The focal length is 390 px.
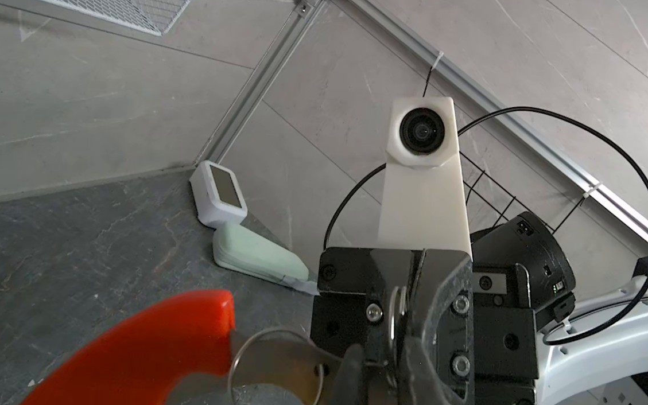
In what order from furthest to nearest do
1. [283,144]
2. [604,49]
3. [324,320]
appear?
[283,144] > [604,49] > [324,320]

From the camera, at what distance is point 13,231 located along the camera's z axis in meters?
0.512

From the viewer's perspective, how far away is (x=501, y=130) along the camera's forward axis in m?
0.702

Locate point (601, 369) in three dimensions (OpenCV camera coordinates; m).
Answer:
(0.223, 0.125, 0.297)

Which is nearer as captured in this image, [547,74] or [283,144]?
[547,74]

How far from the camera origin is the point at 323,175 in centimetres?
84.7

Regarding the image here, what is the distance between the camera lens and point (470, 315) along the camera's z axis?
15.6 cm

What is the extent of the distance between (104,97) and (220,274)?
292mm

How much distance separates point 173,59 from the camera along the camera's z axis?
24.25 inches

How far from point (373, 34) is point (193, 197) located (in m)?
0.458

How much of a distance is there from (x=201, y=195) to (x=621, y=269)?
0.795m

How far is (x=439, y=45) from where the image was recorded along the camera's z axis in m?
0.717

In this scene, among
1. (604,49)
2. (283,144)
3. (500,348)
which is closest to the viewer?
(500,348)

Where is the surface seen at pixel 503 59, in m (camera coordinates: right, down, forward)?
(0.350, -0.261, 0.683)

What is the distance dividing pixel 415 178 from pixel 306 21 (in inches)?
27.39

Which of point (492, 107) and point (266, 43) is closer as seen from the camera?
point (492, 107)

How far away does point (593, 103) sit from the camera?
0.645 metres

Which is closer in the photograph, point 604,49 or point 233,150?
point 604,49

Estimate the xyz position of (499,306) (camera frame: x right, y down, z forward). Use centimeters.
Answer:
(8.3, 4.5, 17.9)

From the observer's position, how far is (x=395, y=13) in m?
0.735

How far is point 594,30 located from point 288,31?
0.602m

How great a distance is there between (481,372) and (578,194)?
660 mm

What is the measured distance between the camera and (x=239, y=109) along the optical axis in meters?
0.855
